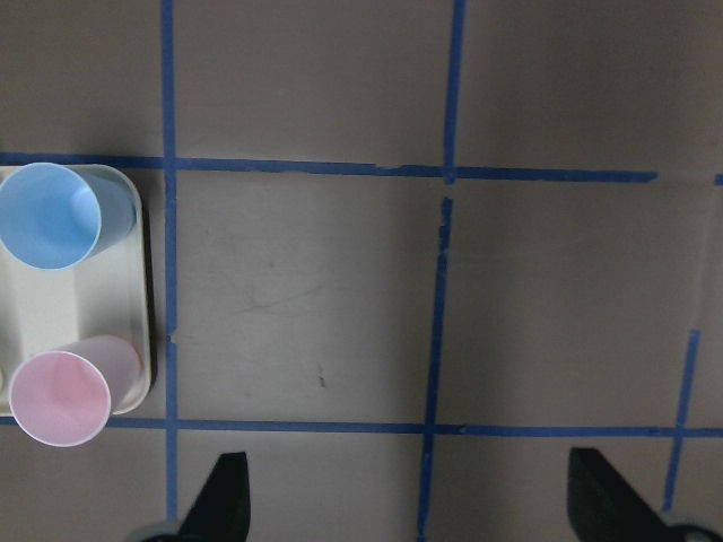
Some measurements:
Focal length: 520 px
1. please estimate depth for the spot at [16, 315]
about 0.474 meters
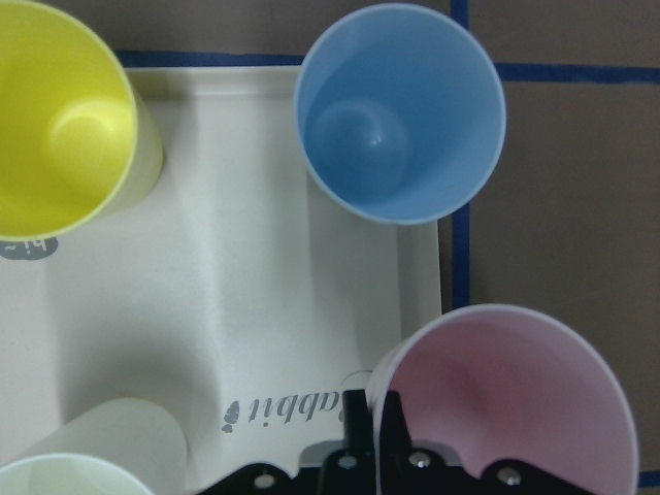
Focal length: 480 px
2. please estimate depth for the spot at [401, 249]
about 0.258 meters
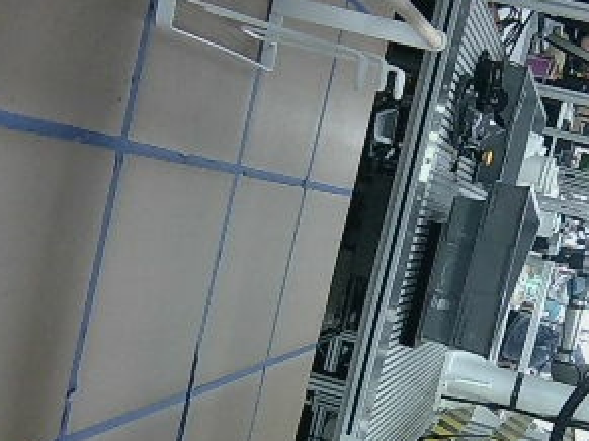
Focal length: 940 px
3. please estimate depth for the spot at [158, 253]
about 0.856 meters
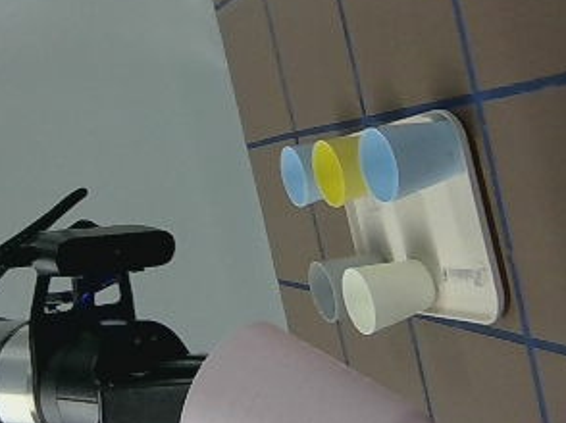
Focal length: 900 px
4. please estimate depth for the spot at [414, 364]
about 1.129 meters
